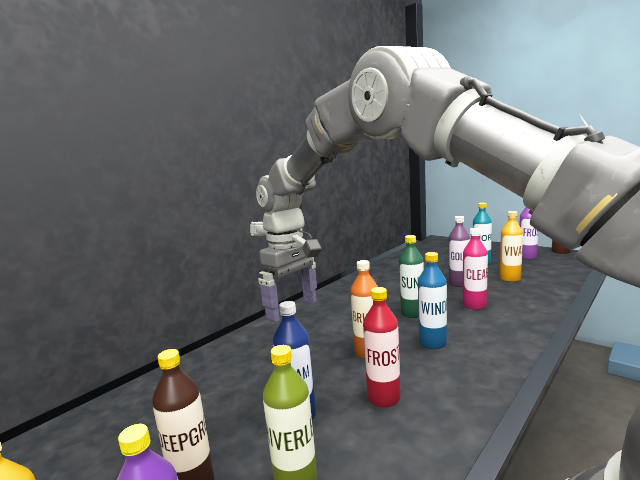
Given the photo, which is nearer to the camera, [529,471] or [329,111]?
[329,111]

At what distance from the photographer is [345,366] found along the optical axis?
104.6cm

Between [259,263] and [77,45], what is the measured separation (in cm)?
79.3

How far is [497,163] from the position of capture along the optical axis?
0.360m

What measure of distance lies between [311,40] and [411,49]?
1.182 m

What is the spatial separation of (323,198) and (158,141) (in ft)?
2.309

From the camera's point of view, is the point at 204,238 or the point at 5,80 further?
the point at 204,238

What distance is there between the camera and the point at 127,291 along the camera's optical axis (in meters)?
1.074

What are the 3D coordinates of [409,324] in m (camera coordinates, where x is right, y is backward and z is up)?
(0.276, -1.244, -0.260)

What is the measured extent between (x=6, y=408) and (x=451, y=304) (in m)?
1.240

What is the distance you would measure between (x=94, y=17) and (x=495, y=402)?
1.259m

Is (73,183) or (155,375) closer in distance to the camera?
(73,183)

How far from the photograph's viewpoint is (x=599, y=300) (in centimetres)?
244.2

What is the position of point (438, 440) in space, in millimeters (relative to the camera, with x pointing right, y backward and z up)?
(226, -772, -383)

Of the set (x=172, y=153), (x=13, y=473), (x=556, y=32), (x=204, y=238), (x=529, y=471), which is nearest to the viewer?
(x=13, y=473)

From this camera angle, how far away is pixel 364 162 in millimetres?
1808

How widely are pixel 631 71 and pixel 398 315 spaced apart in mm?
1932

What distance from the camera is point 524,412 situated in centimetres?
80.2

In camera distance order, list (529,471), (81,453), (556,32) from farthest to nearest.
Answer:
(556,32)
(529,471)
(81,453)

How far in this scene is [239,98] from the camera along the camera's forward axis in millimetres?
1275

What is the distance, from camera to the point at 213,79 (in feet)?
3.936

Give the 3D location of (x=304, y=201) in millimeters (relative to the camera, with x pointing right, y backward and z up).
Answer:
(-59, -1544, 147)

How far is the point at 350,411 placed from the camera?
2.867 ft
